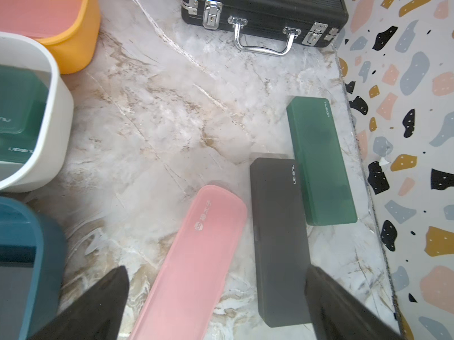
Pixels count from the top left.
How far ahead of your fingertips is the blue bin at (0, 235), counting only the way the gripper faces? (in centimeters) approximately 9.2 cm
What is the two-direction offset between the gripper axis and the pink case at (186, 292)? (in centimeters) left: 3.7 cm, then down: 13.3 cm
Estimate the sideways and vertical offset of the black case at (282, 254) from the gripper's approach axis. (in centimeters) right: 8.4 cm, then down: 11.7 cm
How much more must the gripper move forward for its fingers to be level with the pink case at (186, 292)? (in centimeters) approximately 7.7 cm
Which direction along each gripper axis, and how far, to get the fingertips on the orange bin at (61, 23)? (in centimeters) left: 22.5 cm, then up: 14.0 cm, then forward: 26.5 cm
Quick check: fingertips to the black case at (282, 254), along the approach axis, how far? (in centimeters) approximately 11.4 cm
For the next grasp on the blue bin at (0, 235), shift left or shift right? left
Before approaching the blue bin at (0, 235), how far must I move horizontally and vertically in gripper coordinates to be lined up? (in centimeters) left: 24.0 cm, then down: 6.7 cm
